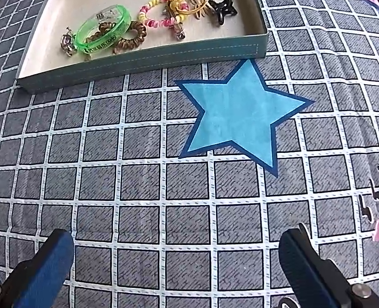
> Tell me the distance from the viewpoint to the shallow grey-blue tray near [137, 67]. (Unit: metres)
~0.290 m
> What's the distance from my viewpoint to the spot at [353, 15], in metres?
~0.300 m
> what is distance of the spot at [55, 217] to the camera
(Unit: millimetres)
~251 mm
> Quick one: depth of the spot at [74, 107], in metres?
~0.297 m
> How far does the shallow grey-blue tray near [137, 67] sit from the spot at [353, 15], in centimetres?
~29.5 cm
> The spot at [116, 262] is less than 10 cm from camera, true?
no
